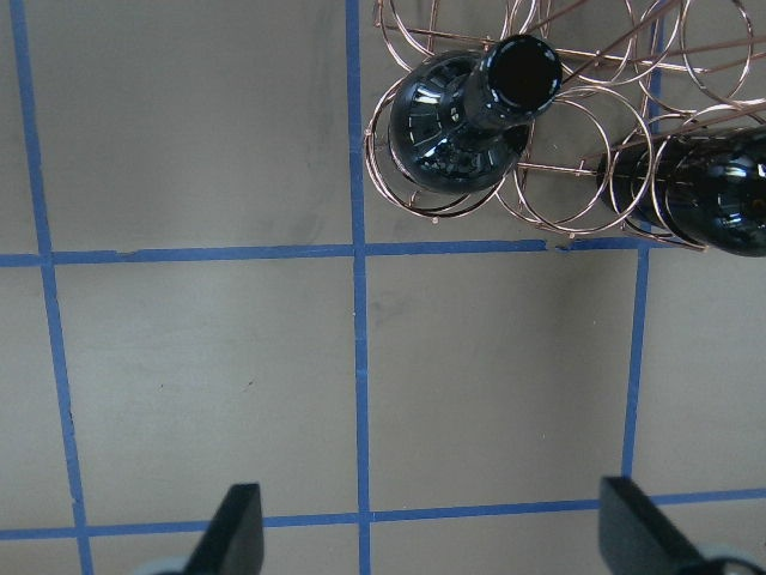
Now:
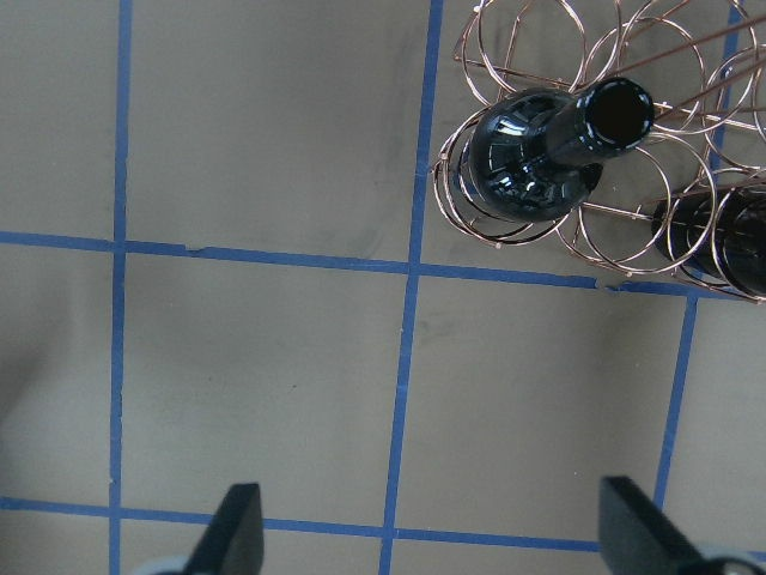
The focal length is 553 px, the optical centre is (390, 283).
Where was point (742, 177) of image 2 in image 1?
[678, 123]
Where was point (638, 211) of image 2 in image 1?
[581, 167]
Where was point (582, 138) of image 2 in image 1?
[489, 104]
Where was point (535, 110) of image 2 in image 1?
[452, 74]
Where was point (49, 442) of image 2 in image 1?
[2, 469]
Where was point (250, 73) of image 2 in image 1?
[161, 61]
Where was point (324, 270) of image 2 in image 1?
[267, 261]
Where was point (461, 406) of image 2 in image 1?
[423, 384]
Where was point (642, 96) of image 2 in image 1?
[547, 52]
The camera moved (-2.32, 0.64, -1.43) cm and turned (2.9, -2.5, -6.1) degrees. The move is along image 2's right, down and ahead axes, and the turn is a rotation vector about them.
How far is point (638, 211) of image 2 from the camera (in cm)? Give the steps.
Same point in image 1: (581, 167)
Lens distortion: small
Corrected for the turn = (581, 167) rotated by (-2.9, 2.5, 6.1) degrees = (617, 217)
Shift in x = 617 - 638 = -21 px
Pixels from centre = 617 - 390 = 227 px
Depth = (focal length * move right - pixels from centre * move ahead) / shift = (553 * (-2.32) - 227 * (-1.43)) / (-21) = (-1282.96 - (-324.61)) / (-21) = -958.35 / (-21) = 45.6 cm
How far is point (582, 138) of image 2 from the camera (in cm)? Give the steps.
Same point in image 1: (489, 104)
Lens distortion: small
Corrected for the turn = (489, 104) rotated by (-2.9, 2.5, 6.1) degrees = (529, 146)
Shift in x = 529 - 582 = -53 px
Pixels from centre = 529 - 390 = 139 px
Depth = (focal length * move right - pixels from centre * move ahead) / shift = (553 * (-2.32) - 139 * (-1.43)) / (-53) = (-1282.96 - (-198.77)) / (-53) = -1084.19 / (-53) = 20.5 cm
